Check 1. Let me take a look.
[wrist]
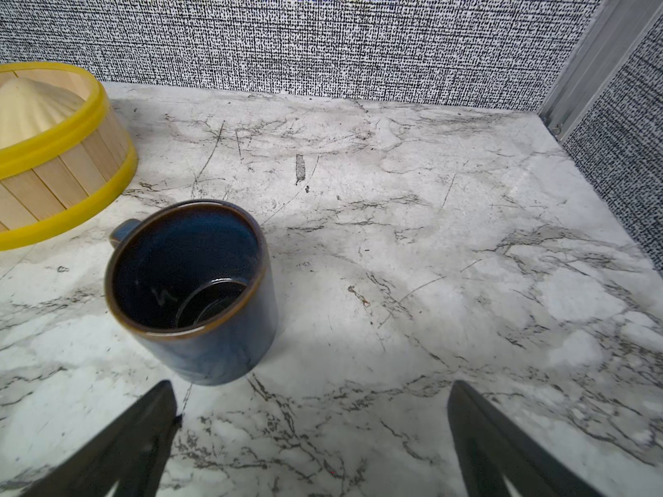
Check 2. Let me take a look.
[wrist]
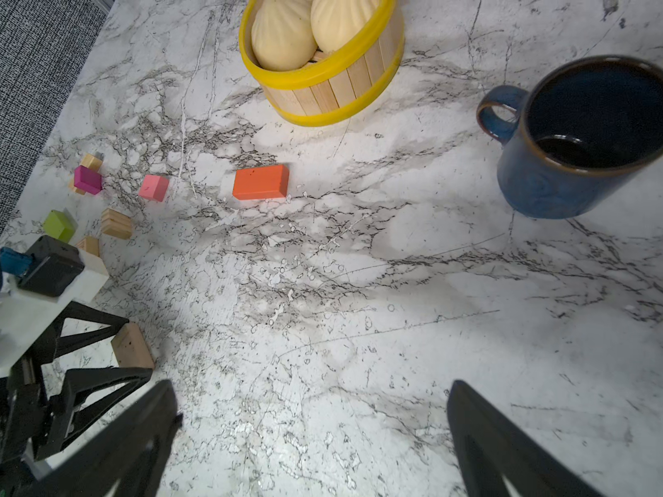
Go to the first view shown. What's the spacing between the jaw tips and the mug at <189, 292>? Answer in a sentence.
It measures 10.0 cm.
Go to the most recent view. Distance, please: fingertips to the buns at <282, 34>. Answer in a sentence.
I'd put it at 29.8 cm.
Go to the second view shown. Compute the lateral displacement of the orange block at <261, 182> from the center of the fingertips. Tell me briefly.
Approximately 5.1 cm left.
